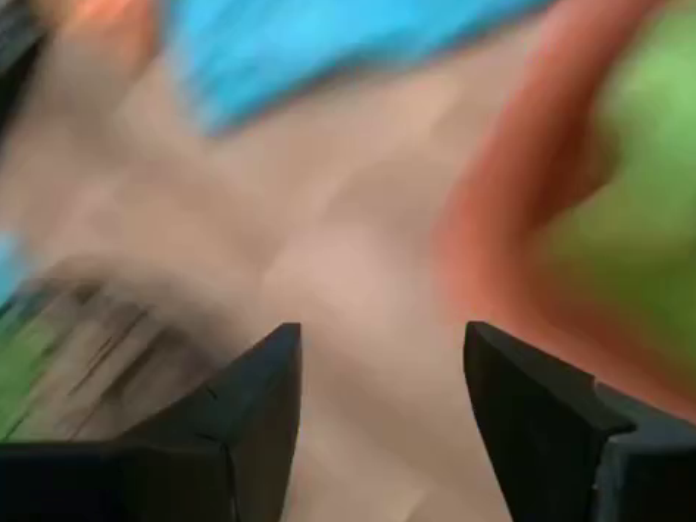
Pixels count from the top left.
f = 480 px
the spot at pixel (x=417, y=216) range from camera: 34.2 cm
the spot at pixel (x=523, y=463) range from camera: 7.9 cm
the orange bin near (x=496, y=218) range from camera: 31.8 cm
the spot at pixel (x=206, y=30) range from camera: 44.4 cm
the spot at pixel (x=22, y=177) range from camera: 57.5 cm
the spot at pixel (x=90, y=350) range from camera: 45.4 cm
